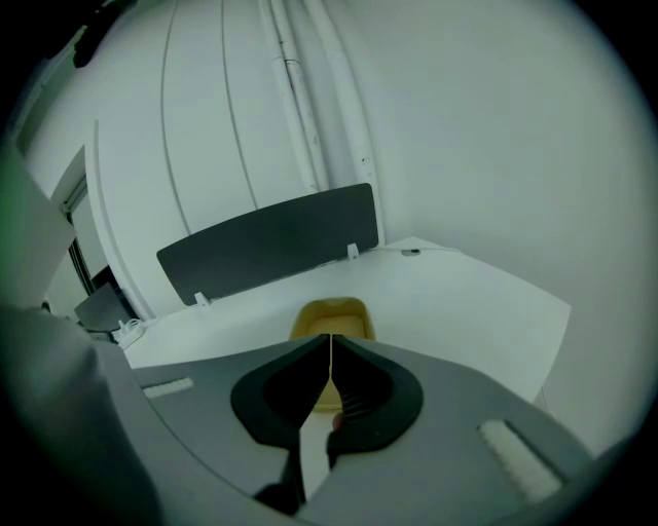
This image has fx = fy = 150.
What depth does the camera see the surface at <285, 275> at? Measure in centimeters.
Roughly 53.4 cm.

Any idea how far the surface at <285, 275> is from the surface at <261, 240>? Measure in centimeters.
Approximately 14.7 cm.

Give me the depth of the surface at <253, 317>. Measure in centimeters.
It's roughly 37.8 cm from the lens.

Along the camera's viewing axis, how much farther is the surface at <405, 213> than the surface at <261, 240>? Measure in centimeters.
Close to 18.2 cm.

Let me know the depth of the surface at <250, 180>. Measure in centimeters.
About 50.5 cm from the camera.

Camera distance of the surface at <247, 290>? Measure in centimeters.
The depth is 52.5 cm.

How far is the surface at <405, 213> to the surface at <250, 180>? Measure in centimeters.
Best guess: 66.2 cm.

